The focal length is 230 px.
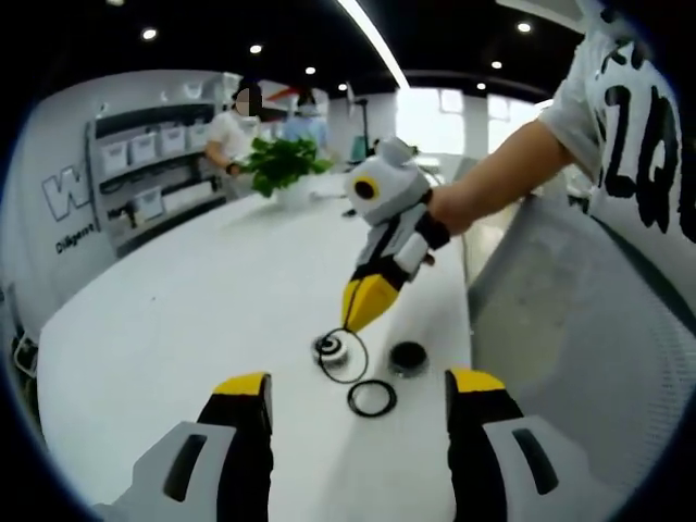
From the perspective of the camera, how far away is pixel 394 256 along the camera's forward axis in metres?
0.188

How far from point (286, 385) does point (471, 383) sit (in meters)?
0.198

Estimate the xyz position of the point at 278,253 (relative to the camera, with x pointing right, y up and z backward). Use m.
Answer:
(-0.175, 0.032, -0.513)

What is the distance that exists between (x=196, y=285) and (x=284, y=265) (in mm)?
204

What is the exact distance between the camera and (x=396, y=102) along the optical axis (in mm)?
4193

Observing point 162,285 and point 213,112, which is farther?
point 213,112

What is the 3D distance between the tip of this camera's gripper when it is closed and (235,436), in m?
0.077

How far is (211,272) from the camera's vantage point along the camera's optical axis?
454 millimetres

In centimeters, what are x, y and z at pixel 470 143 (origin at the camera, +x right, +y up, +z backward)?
(252.1, 272.8, -407.5)

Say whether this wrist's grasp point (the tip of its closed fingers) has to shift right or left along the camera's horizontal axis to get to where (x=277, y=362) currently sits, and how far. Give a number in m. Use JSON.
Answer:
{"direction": "left", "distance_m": 0.095}

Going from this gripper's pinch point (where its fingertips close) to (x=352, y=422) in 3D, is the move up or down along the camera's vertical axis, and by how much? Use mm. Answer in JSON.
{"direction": "down", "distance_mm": 86}

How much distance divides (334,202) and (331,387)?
80.0cm

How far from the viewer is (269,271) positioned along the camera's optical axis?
0.444 m

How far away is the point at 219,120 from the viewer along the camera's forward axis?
3.752ft

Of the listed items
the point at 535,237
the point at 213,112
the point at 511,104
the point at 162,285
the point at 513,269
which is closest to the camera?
the point at 535,237

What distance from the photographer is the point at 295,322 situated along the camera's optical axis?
1.014ft

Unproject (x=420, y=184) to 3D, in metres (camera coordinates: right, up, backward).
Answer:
(0.065, 0.083, -0.215)

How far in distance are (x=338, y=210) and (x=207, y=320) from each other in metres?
0.602

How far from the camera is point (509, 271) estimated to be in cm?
28.4

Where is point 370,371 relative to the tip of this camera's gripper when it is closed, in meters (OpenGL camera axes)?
(0.013, -0.055, -0.119)

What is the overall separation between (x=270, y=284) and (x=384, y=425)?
311 millimetres

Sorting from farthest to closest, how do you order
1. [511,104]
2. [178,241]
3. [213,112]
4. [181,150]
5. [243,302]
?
[511,104] → [213,112] → [181,150] → [178,241] → [243,302]

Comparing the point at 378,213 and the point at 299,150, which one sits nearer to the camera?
the point at 378,213

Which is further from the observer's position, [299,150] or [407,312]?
[299,150]

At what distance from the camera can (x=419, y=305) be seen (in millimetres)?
330

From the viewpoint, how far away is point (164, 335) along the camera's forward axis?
271mm

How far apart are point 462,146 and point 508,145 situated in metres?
5.151
